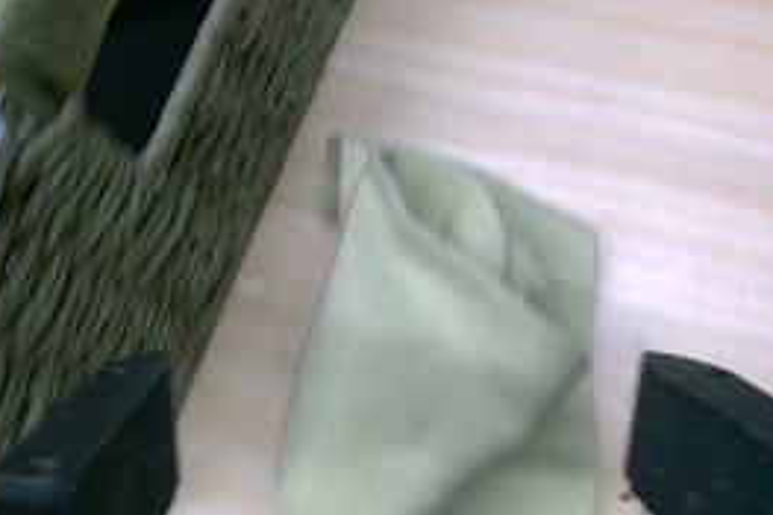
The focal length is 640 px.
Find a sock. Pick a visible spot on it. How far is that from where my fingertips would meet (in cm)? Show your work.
Where the fingertips would meet: at (396, 387), depth ≈ 11.2 cm
Sock: at (442, 425), depth ≈ 15.4 cm
Forward = object depth - fingertip depth = 15.4 - 11.2 = 4.2 cm
Right of the fingertips ≈ 1.4 cm
Down from the fingertips ≈ 1.2 cm
Total distance = √(forward² + right² + down²) = √(4.2² + 1.4² + 1.2²) = 4.6 cm
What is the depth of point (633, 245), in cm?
19.5
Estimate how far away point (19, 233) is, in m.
0.120
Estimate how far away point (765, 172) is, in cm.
19.2
